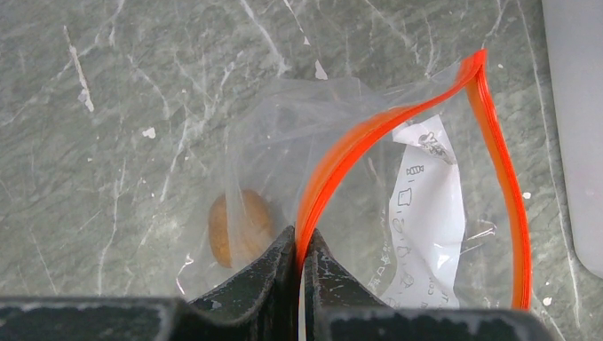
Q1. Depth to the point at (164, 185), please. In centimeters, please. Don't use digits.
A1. thirty-seven centimetres

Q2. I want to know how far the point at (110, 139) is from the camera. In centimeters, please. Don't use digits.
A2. thirty-eight centimetres

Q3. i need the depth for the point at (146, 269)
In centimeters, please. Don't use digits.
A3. thirty-five centimetres

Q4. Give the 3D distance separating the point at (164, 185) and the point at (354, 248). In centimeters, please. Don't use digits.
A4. nineteen centimetres

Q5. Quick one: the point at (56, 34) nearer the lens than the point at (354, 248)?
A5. no

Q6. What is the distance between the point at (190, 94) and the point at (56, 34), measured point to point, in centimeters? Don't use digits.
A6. sixteen centimetres

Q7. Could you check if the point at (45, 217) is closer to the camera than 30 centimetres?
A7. no

